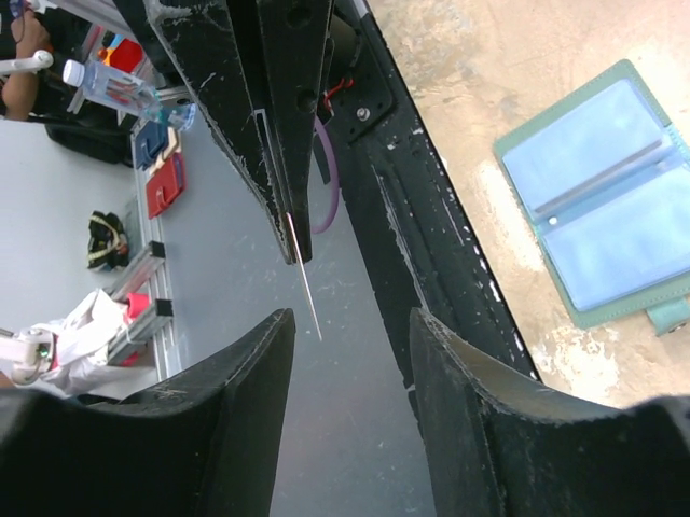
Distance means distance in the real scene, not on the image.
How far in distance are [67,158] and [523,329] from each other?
112.66 inches

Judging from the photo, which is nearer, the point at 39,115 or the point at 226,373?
the point at 226,373

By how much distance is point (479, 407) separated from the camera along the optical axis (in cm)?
6.7

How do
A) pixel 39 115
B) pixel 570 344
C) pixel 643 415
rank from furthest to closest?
pixel 39 115 → pixel 570 344 → pixel 643 415

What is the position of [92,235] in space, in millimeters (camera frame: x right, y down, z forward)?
(-1434, -163, 2305)

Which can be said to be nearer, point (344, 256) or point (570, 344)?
point (570, 344)

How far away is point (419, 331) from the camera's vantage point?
123mm

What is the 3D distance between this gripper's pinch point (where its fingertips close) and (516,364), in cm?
21.4

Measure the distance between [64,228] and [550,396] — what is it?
9.014 ft

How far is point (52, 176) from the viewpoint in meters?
2.350

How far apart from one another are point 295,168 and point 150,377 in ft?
2.898

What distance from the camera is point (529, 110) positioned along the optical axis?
32.9 cm

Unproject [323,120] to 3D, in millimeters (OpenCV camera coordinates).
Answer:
(-33, -164, 477)

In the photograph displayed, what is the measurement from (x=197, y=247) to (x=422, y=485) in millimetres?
469

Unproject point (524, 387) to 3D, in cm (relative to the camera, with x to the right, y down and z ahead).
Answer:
(3.1, 2.2, 7.7)

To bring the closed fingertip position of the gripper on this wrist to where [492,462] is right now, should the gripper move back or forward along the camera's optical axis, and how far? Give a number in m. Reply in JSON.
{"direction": "back", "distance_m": 0.089}

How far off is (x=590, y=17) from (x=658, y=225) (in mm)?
163

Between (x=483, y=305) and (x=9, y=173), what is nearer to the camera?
(x=483, y=305)

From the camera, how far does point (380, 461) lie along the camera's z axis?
0.384 meters

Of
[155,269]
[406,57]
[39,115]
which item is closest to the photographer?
[406,57]

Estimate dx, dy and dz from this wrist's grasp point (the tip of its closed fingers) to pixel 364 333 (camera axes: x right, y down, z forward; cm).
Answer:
(1.2, 4.8, 26.2)

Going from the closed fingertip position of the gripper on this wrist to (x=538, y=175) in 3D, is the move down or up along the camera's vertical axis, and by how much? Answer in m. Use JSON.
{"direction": "up", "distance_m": 0.084}

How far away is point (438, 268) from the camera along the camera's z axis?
36.7cm

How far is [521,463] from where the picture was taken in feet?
0.179

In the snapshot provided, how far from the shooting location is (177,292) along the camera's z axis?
677 mm

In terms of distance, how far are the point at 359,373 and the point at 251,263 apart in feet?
0.726

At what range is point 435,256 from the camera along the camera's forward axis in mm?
371
